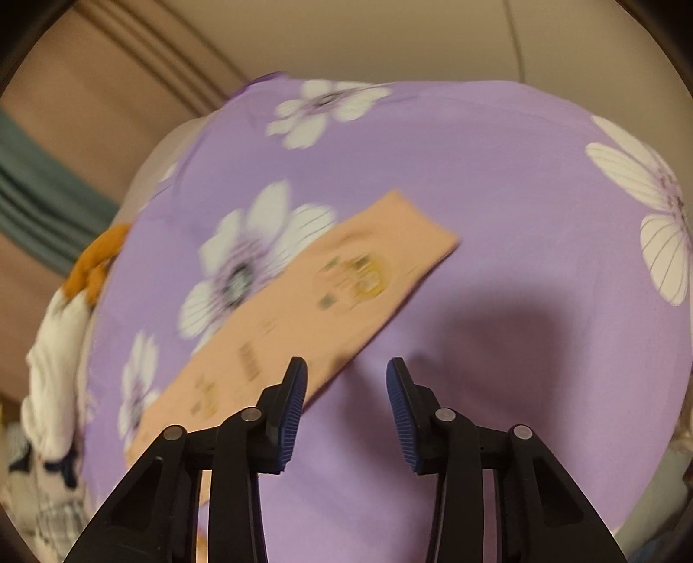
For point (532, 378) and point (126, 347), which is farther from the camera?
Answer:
It would be point (126, 347).
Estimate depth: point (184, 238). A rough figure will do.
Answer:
Somewhere near 37 centimeters.
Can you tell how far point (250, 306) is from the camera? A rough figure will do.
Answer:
About 24 centimeters.
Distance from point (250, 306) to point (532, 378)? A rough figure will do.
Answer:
Approximately 23 centimeters.
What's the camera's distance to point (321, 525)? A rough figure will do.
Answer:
About 14 centimeters from the camera.
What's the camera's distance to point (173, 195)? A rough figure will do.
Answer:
Its depth is about 39 centimeters.
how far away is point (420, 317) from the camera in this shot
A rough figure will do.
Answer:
17 centimeters from the camera.
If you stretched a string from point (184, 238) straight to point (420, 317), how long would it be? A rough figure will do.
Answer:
My estimate is 39 centimeters.
